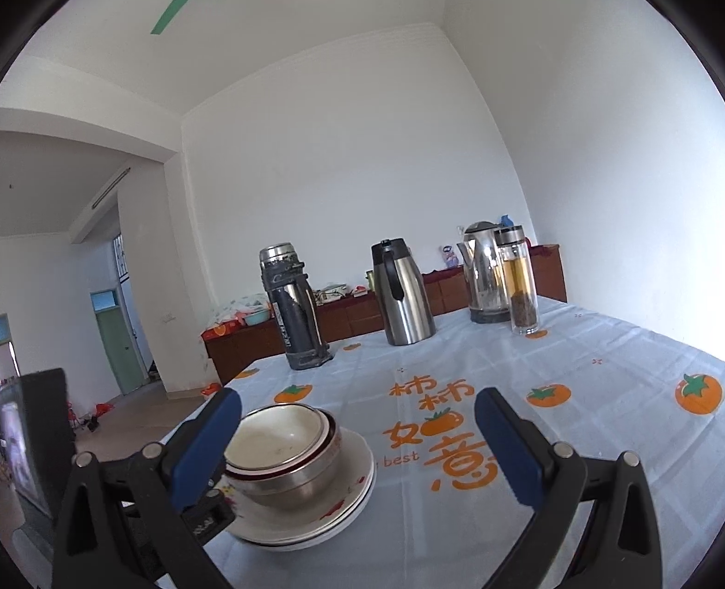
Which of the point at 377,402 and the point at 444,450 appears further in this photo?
the point at 377,402

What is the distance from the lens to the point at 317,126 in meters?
2.643

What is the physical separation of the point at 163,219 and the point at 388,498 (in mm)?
3955

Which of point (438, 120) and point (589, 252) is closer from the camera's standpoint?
point (589, 252)

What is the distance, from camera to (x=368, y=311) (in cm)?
240.3

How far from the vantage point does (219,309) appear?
2843 millimetres

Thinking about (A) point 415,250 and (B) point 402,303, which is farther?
(A) point 415,250

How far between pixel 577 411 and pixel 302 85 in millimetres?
3621

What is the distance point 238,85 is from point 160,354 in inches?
150.32

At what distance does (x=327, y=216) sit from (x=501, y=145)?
2004 mm

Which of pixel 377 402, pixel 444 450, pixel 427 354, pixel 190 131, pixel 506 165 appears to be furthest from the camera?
pixel 190 131

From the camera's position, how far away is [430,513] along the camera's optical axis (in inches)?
7.32

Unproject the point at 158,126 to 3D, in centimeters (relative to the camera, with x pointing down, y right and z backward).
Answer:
(-214.8, -251.3, -238.0)

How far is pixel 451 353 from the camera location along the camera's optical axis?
0.537 m

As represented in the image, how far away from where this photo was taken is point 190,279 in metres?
2.971

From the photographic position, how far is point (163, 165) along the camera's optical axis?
9.384 feet

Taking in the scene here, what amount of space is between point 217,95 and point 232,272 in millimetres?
2479

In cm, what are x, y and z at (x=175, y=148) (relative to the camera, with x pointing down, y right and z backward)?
(-195.2, -240.8, -275.0)

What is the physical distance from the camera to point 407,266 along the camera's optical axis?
67.5 centimetres

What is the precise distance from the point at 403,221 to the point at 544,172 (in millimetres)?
1449

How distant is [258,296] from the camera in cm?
290.2

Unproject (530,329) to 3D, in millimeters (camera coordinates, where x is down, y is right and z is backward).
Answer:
(67, 345, -507)

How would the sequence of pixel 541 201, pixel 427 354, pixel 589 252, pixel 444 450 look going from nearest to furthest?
pixel 444 450 → pixel 427 354 → pixel 589 252 → pixel 541 201
